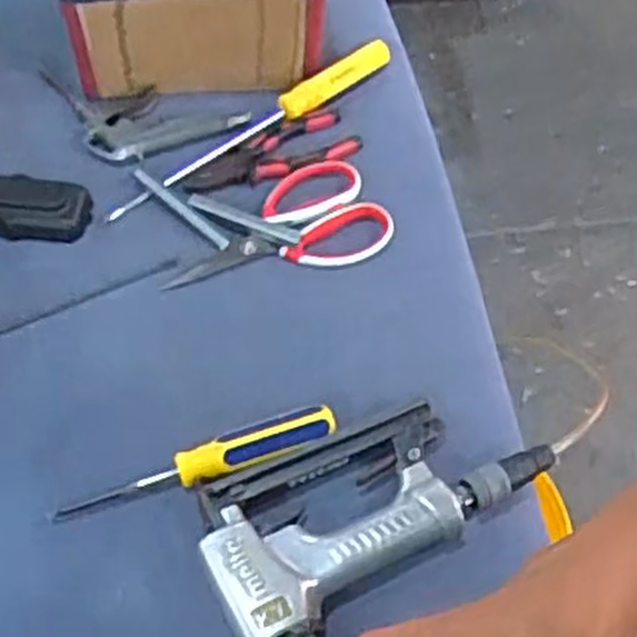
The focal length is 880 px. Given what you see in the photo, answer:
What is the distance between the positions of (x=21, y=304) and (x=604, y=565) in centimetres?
54.1

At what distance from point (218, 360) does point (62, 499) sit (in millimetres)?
151

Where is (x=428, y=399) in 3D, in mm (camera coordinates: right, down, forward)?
(83, 63, 660)

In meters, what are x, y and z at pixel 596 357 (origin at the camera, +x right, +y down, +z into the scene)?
(0.496, 0.074, 1.561)

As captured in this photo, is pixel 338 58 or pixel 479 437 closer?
pixel 479 437

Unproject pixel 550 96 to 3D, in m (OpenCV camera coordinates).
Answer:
(0.500, -0.468, 1.950)

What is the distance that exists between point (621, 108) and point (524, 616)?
1852 mm

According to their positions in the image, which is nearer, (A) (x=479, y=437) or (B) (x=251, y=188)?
(A) (x=479, y=437)

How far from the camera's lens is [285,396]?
2.117 feet

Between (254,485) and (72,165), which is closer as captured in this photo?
(254,485)

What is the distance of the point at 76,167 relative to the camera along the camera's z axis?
29.95 inches

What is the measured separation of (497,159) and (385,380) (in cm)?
127.0

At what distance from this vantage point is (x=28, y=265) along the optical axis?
0.716m

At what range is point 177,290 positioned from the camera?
2.258 ft

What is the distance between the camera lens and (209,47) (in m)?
0.782

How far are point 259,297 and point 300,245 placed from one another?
59 mm

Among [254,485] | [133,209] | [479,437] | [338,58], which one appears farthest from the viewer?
[338,58]

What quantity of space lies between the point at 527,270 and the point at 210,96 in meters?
0.993

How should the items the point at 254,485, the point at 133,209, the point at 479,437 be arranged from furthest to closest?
the point at 133,209 > the point at 479,437 > the point at 254,485

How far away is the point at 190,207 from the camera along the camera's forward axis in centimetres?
74.6

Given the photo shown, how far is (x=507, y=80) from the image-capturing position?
6.434 ft

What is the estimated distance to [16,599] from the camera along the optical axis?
1.810 ft

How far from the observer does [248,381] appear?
0.651 meters
